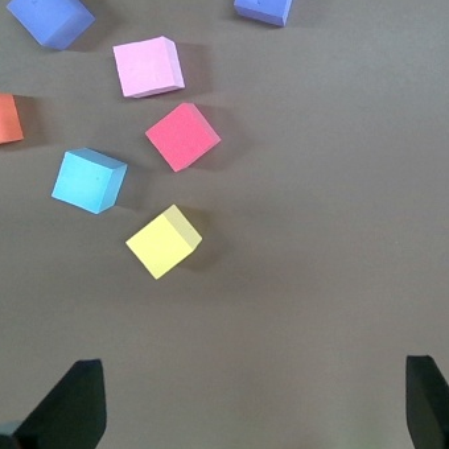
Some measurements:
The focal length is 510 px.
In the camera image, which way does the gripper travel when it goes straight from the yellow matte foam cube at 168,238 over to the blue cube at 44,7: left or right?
left
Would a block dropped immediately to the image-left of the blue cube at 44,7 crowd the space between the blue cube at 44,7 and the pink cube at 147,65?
no
